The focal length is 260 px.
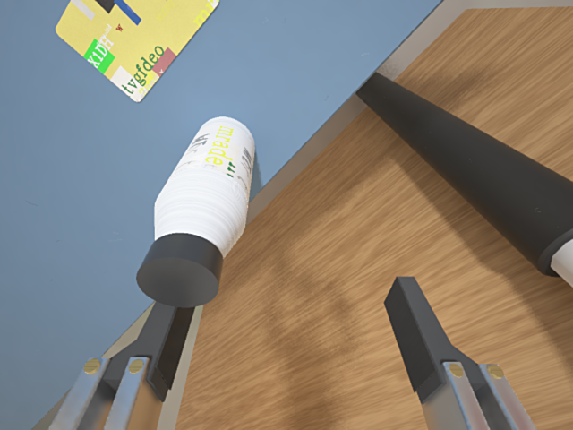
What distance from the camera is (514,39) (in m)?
0.572

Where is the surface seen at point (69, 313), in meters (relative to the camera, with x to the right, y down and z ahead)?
(-0.272, 0.124, 0.327)

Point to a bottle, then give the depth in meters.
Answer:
[200, 216], 0.109 meters

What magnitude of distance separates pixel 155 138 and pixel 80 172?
0.073 metres

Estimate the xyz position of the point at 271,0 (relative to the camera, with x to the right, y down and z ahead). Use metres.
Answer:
(-0.009, -0.124, 0.151)

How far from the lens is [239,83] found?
17.7 centimetres

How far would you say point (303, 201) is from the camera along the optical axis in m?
0.937

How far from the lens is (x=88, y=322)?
340mm

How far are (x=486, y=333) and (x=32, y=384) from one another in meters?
0.715

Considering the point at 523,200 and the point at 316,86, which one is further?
the point at 523,200

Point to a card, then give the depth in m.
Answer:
(132, 37), 0.158 m

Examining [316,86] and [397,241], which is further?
[397,241]

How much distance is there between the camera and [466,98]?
1.941ft

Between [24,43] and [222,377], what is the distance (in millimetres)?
821

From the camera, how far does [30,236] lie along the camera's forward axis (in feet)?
0.819

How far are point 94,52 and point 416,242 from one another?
0.517m

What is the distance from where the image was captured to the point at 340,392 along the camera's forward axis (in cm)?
45.5

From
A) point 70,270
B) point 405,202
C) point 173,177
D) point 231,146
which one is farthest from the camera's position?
point 405,202

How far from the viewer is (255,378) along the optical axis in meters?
0.641
